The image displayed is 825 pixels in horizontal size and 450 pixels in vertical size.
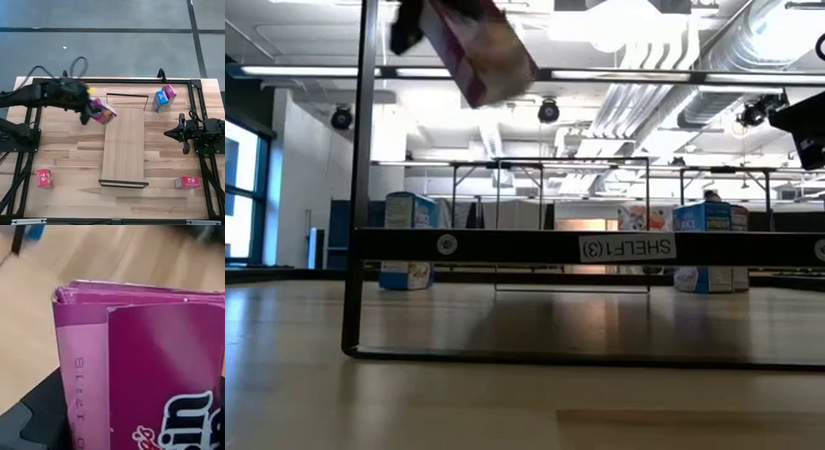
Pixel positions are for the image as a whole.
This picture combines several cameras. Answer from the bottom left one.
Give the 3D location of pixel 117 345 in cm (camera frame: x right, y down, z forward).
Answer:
(0.1, 0.1, 6.8)

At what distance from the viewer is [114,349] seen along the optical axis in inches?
2.67

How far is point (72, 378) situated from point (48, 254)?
1.483ft

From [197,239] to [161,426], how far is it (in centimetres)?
61.1

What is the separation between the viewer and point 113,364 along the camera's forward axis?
0.225ft

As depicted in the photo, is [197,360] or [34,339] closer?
[197,360]

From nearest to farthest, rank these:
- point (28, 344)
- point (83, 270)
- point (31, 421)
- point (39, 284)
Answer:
point (31, 421) → point (28, 344) → point (39, 284) → point (83, 270)

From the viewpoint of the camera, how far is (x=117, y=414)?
70 millimetres

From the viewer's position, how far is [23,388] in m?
0.355

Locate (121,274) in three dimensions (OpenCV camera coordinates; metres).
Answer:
(0.013, -0.093, 0.530)

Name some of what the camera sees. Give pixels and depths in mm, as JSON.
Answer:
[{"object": "pink cereal box", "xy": [142, 386], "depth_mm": 69}]

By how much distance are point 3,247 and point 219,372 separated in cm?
45.5

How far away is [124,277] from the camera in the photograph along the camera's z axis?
0.531 metres

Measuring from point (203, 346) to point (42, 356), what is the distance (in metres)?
0.322

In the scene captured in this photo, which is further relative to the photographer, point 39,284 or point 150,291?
point 39,284

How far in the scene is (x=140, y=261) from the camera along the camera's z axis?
21.98 inches

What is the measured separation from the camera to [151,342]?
67 millimetres

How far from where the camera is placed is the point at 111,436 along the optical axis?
7.1 cm
